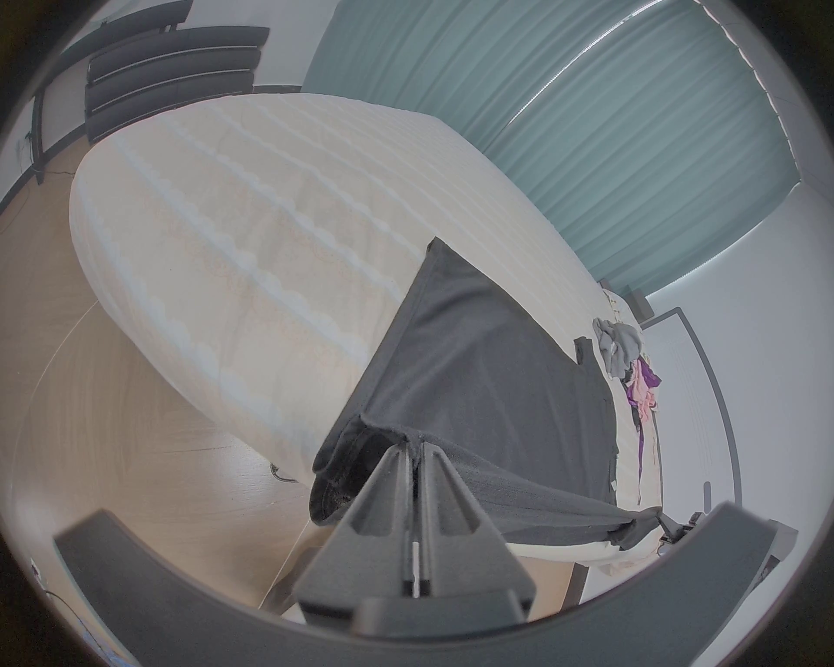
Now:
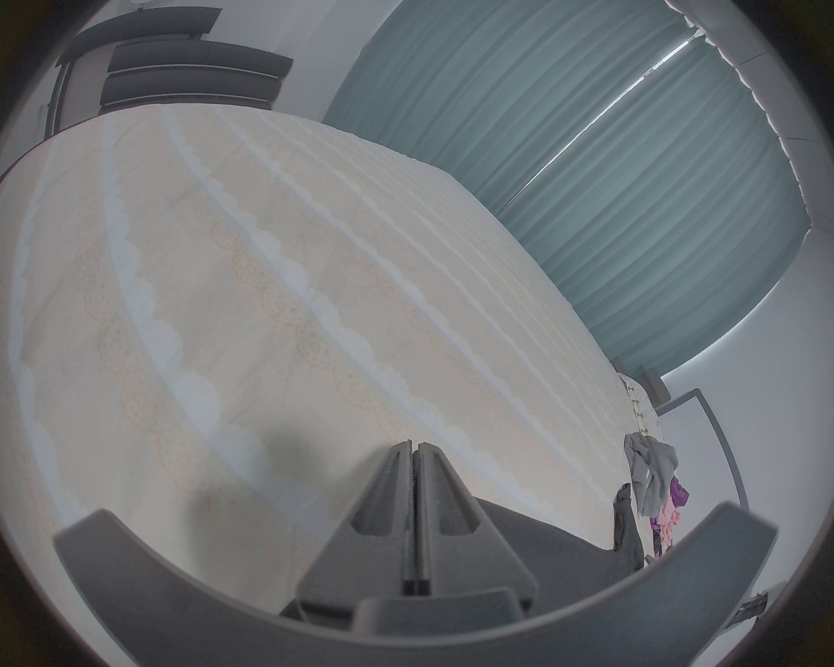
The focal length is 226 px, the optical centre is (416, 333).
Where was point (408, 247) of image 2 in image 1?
[427, 180]
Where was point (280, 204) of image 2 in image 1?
[367, 162]
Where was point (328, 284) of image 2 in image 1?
[403, 195]
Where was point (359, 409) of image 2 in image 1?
[426, 233]
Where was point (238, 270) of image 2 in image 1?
[372, 189]
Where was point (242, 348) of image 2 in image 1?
[387, 211]
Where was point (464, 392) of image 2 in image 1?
[463, 239]
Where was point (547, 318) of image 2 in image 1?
[520, 226]
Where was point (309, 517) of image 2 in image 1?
[420, 255]
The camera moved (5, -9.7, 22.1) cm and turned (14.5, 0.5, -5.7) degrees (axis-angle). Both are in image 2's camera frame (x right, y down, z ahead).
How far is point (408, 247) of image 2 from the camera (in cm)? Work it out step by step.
Match in image 1: (427, 180)
Lens distortion: too large to triangulate
Estimated depth ≈ 22.9 cm
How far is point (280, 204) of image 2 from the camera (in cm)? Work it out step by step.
Match in image 1: (367, 162)
Lens distortion: too large to triangulate
Estimated depth ≈ 14.8 cm
